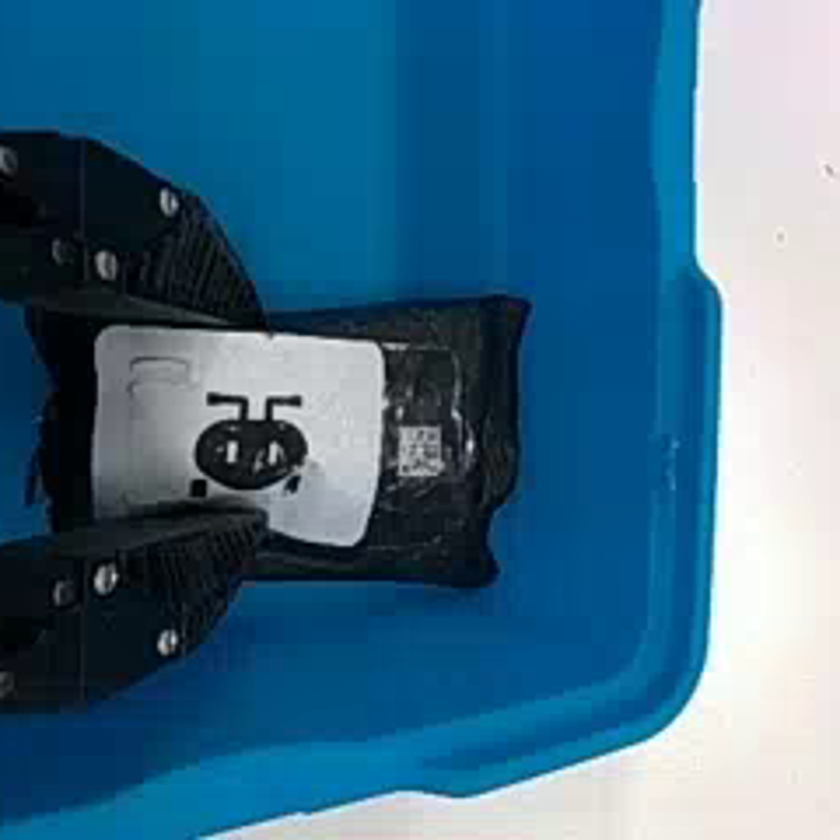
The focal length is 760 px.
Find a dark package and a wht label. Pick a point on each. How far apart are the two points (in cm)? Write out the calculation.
Dark package: pixel (337, 421), depth ≈ 19.5 cm
Wht label: pixel (239, 411), depth ≈ 18.2 cm
Difference in the image plane ≈ 2.1 cm
Depth difference = 19.5 - 18.2 = 1.3 cm
Distance = √(difference in the image plane² + depth difference²) = √(2.1² + 1.3²) = 2.5 cm
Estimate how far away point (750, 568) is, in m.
0.32
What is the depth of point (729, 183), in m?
0.31
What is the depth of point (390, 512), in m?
0.21
